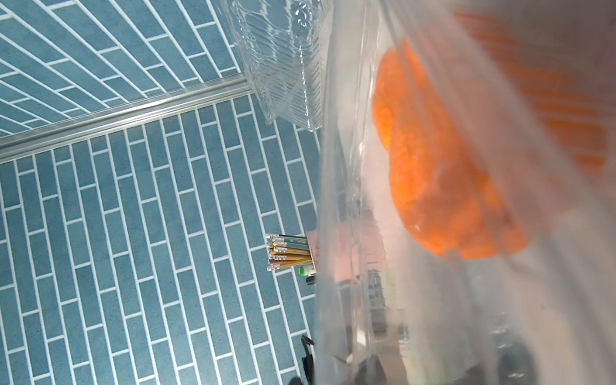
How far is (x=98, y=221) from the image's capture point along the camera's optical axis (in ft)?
2.159

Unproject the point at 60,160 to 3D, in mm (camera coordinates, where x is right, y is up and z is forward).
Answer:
(-543, 62, 682)

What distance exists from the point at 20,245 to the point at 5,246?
0.107 ft

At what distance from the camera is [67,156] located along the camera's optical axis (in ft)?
2.241

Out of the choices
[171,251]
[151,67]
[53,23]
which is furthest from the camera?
[171,251]

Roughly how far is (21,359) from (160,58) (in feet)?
2.108

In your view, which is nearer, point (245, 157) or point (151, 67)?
point (151, 67)

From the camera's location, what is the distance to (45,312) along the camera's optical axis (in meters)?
0.630

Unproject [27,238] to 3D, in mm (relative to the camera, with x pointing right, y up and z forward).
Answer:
(-603, -96, 657)

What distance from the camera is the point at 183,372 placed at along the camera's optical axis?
1.966 feet

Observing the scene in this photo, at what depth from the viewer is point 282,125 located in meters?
0.681

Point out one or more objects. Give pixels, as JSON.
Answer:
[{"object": "oranges", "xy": [444, 184]}]

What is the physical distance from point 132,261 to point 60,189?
0.221 m

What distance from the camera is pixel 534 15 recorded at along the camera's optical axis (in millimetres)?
112

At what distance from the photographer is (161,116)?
0.687 metres

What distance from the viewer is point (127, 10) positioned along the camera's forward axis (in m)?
0.466

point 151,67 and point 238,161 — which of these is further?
point 238,161

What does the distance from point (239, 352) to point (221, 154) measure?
40.0 centimetres
